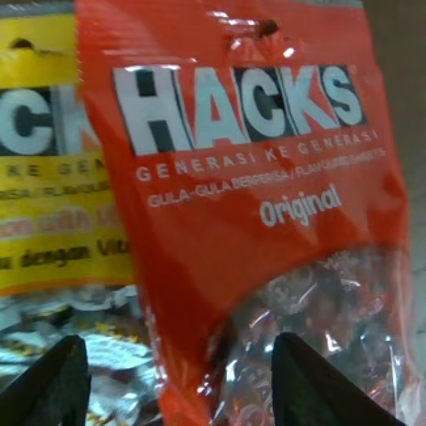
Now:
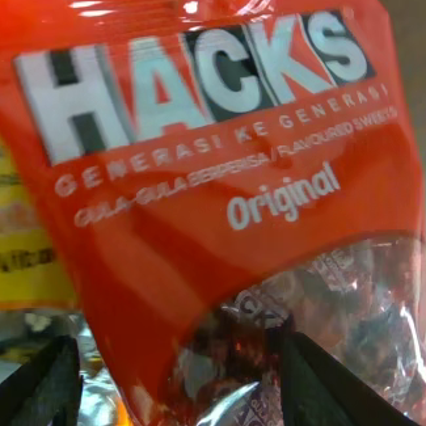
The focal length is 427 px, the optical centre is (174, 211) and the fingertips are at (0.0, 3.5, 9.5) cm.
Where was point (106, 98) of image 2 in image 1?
[175, 111]
